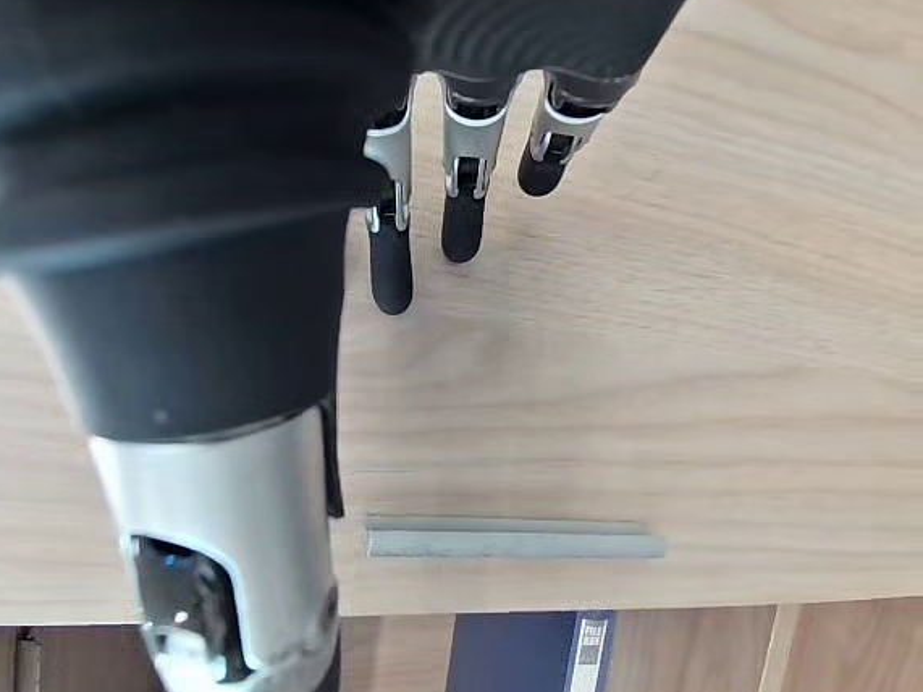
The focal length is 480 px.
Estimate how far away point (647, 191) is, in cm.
21.6
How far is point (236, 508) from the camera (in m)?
0.061
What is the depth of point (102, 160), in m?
0.047
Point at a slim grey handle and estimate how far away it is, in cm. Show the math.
Pixel: (516, 542)
Edge pixels: (515, 520), (515, 558)
Span in pixels = 558 - 520 = 38 px
Actual span ≈ 1.5 cm
Depth = focal length * actual span / span in pixels = 480 * 1.5 / 38 = 18.9 cm
